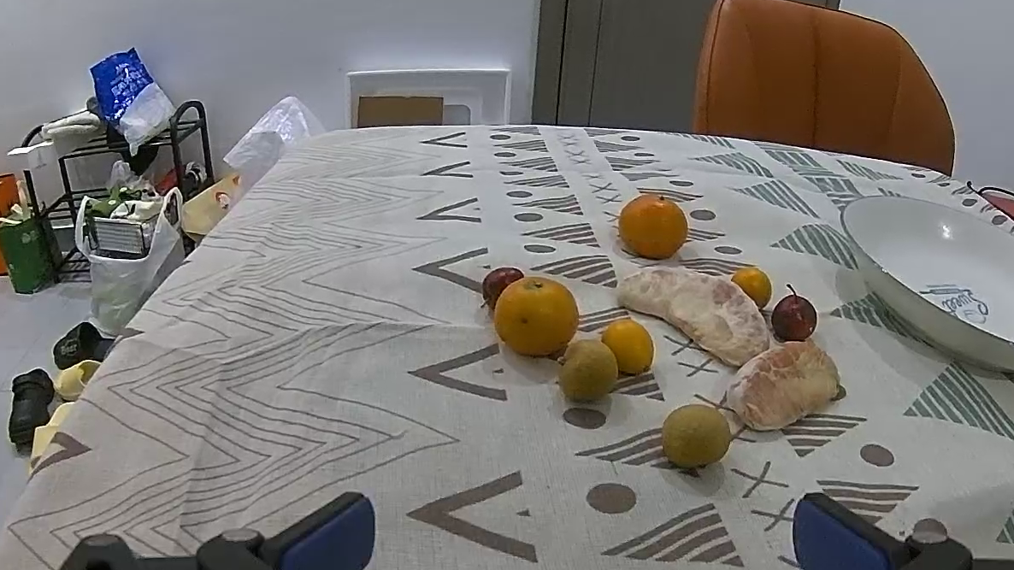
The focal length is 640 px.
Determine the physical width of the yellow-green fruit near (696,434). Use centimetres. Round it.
3 centimetres.
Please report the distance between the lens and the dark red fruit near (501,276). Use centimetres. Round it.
32 centimetres.
